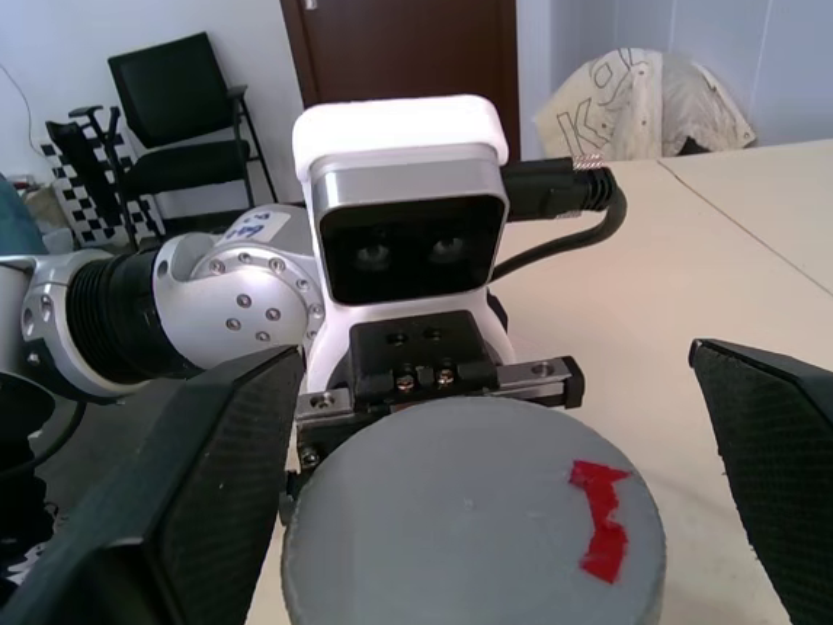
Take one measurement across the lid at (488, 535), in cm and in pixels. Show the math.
Physical size ≈ 4.9 cm
Edge pixels: (285, 535), (665, 535)
Size in pixels = 665 - 285 = 380 px
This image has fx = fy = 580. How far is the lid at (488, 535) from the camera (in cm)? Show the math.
Distance from the camera = focal length * physical size / size in pixels = 580 * 4.9 / 380 = 7.5 cm
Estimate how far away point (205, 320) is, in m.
0.231
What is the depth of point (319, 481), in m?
0.084
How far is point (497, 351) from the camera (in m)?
0.167
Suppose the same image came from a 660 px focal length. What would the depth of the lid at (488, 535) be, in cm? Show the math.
Distance from the camera = focal length * physical size / size in pixels = 660 * 4.9 / 380 = 8.5 cm
